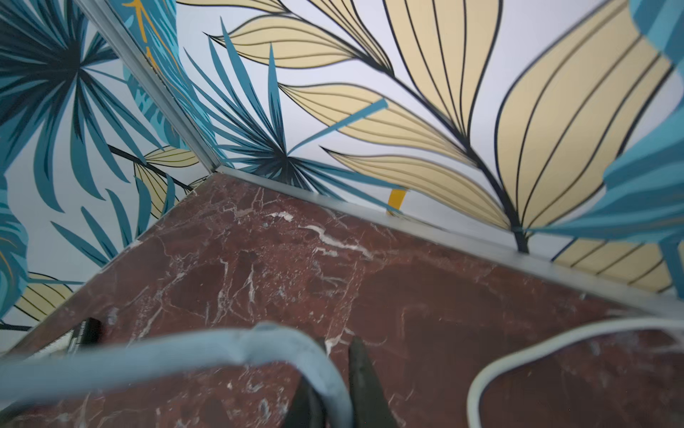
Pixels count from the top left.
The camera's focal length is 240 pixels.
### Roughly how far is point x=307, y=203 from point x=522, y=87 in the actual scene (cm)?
30.3 centimeters

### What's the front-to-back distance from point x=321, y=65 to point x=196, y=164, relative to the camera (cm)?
36.4 centimeters

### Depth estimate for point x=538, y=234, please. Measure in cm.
24.6 centimeters

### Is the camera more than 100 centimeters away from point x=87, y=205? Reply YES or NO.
NO

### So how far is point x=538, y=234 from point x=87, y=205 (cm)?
74.6 centimeters

